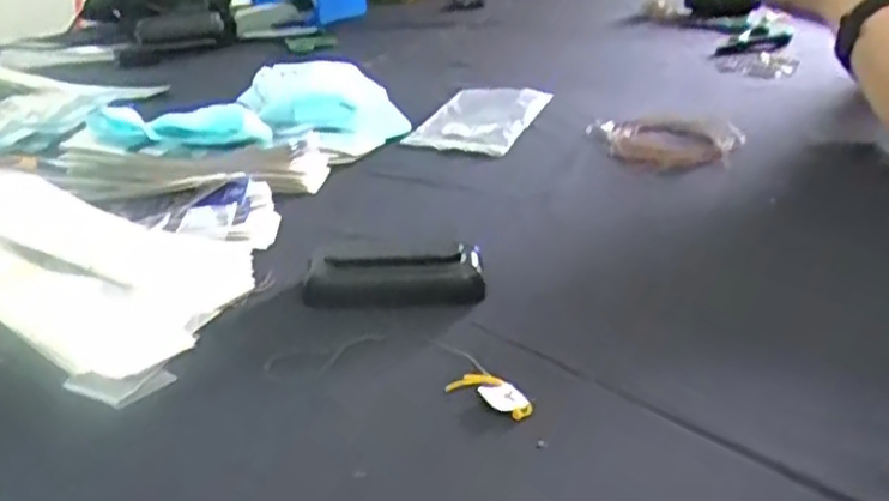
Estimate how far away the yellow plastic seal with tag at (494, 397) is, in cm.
42.3
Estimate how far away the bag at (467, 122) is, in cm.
82.8
